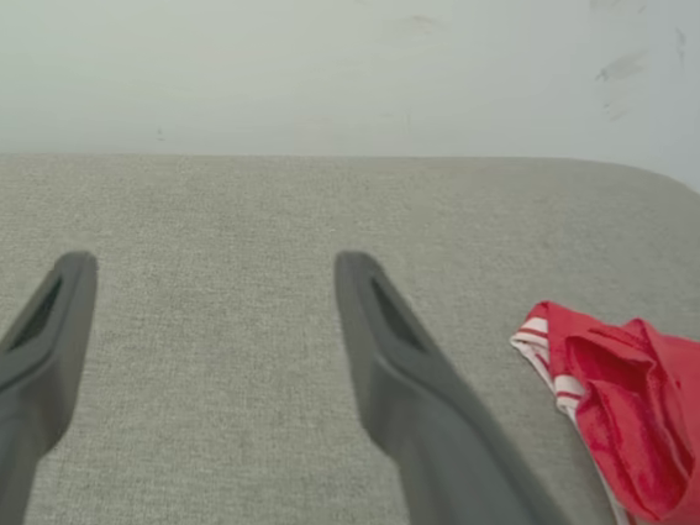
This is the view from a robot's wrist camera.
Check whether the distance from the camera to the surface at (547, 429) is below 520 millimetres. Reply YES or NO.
YES
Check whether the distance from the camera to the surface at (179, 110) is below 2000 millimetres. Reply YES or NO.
YES
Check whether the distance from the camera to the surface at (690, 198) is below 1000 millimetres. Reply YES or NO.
YES
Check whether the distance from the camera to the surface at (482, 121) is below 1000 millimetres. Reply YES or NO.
YES
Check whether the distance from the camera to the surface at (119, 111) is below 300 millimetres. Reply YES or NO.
NO
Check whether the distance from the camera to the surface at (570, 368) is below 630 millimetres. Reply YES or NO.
YES
